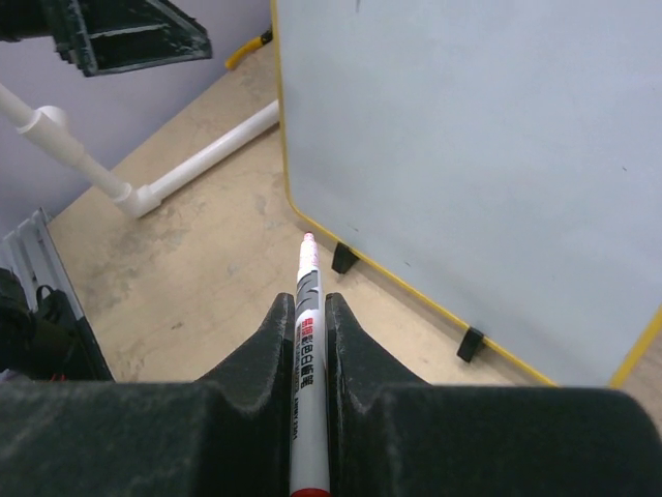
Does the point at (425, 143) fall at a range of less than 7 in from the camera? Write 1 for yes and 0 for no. 0
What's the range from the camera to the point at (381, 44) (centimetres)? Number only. 31.2
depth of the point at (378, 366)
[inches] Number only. 3.4
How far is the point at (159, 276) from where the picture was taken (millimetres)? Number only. 549
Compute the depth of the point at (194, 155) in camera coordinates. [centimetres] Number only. 60.6
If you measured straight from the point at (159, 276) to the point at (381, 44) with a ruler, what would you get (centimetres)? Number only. 38.5
